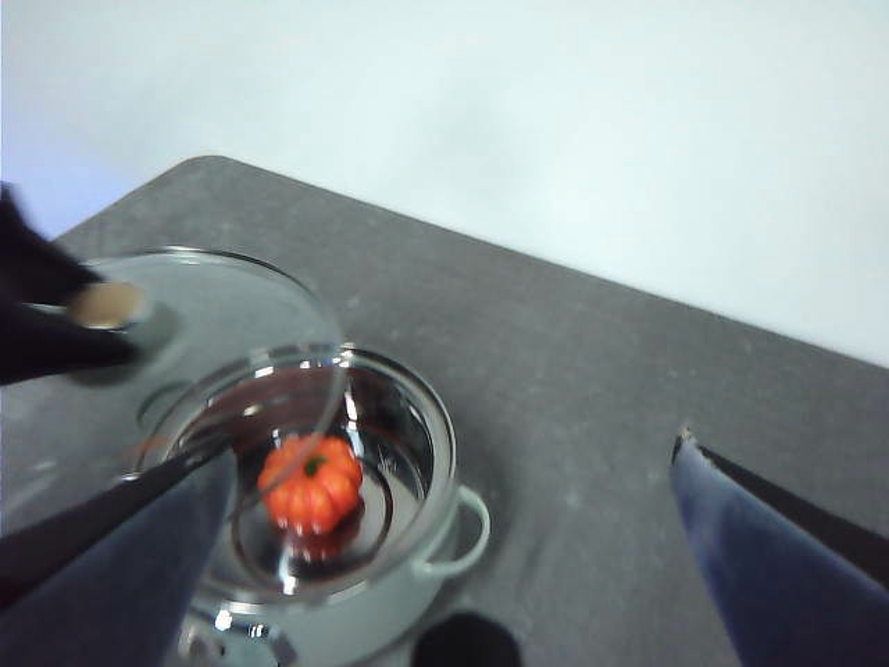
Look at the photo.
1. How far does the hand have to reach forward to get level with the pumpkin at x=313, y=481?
The remaining forward travel before the fingers are even with the pumpkin at x=313, y=481 is 30.1 centimetres.
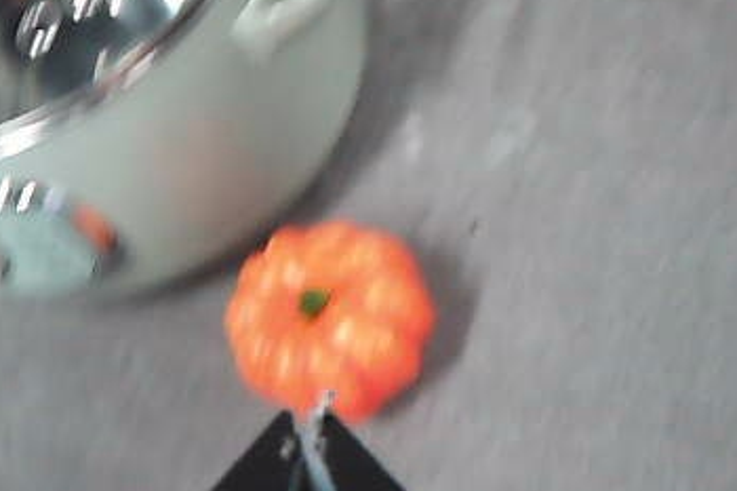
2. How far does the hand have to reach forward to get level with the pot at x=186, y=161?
The remaining forward travel before the fingers are even with the pot at x=186, y=161 is 24.8 centimetres.
